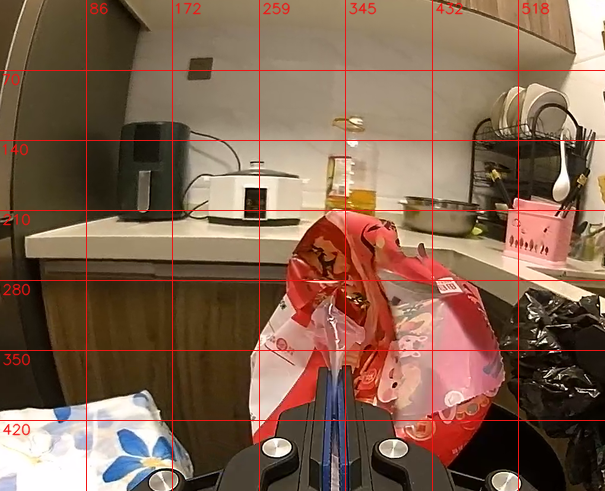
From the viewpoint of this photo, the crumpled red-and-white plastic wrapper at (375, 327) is one hundred twenty-nine millimetres away.
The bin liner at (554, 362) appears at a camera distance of one hundred fourteen millimetres.
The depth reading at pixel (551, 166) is nine hundred eighty millimetres.
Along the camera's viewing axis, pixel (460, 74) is one thousand two hundred sixteen millimetres out.
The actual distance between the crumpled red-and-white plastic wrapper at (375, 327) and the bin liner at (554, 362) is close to seventy-seven millimetres.
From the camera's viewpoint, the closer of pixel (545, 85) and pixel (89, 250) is pixel (89, 250).
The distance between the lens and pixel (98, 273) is seven hundred eight millimetres.
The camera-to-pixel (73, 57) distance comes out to seven hundred forty-seven millimetres.
